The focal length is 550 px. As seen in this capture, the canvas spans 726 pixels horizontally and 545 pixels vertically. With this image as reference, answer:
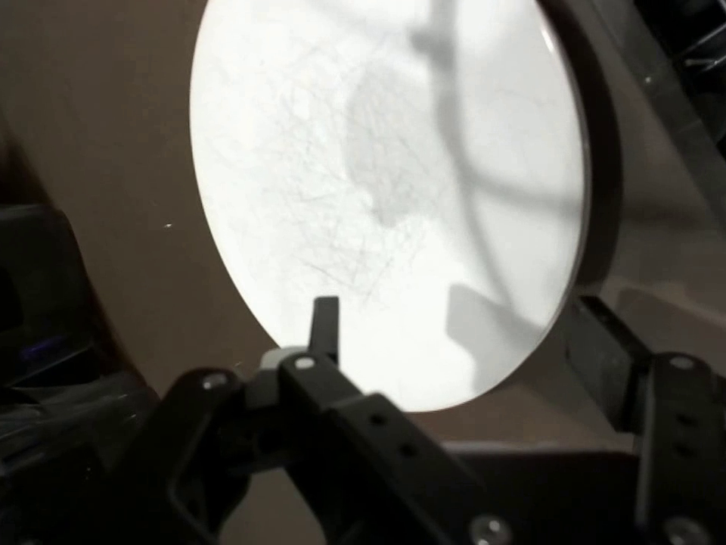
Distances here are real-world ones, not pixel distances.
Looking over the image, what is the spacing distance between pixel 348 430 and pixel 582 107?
124mm

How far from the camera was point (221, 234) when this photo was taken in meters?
0.30

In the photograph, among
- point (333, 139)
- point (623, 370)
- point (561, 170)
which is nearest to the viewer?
point (623, 370)

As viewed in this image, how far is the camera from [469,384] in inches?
8.72

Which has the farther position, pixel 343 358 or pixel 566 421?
pixel 343 358

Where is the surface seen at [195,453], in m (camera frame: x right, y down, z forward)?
(-0.028, 0.030, 0.092)

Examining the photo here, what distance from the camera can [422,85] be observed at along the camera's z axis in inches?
8.00

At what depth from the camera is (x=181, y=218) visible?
1.205 ft

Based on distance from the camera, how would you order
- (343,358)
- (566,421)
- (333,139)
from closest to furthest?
(566,421) < (333,139) < (343,358)

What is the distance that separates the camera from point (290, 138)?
0.26 metres

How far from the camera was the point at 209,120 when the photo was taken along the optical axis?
0.950 ft

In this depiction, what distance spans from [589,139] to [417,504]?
0.474 ft

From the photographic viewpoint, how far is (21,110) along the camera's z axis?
19.75 inches

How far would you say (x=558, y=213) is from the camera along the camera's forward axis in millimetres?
177

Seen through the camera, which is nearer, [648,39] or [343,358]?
[648,39]

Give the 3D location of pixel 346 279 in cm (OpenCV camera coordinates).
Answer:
(-0.8, 0.3, 25.6)

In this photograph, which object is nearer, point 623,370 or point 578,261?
point 623,370

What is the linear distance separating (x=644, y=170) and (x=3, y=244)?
1.648 ft

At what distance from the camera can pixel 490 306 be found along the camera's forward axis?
208 millimetres

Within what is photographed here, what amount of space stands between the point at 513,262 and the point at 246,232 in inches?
5.91

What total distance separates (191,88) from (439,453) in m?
0.26

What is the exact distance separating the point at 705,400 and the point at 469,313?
117 millimetres

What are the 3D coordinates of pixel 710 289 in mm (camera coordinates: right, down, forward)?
(105, 5, 169)
